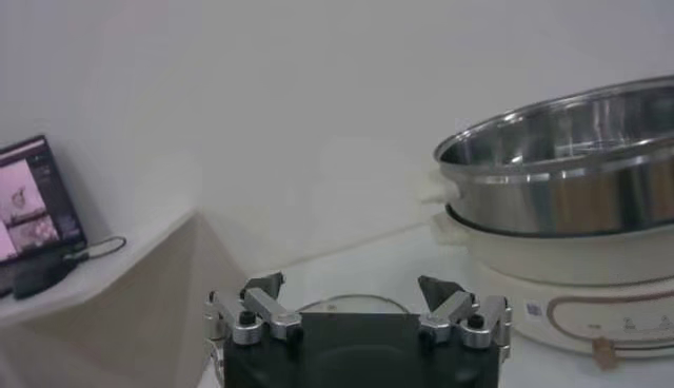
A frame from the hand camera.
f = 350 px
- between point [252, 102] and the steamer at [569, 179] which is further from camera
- Point [252, 102].
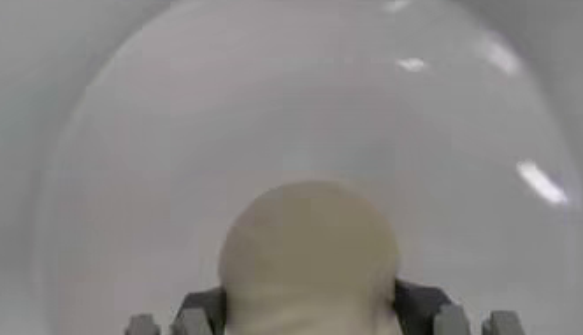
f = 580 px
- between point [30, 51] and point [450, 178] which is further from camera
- Point [450, 178].
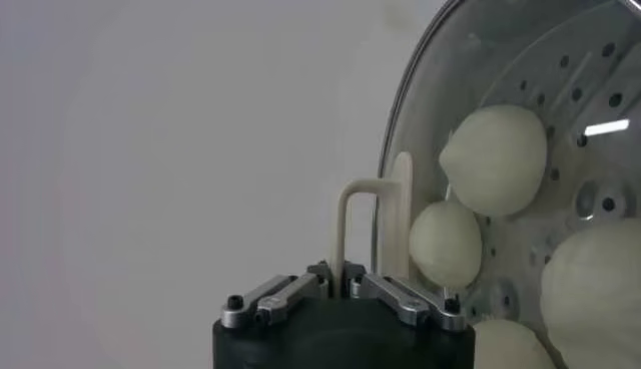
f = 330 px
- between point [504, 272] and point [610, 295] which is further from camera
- Point [504, 272].
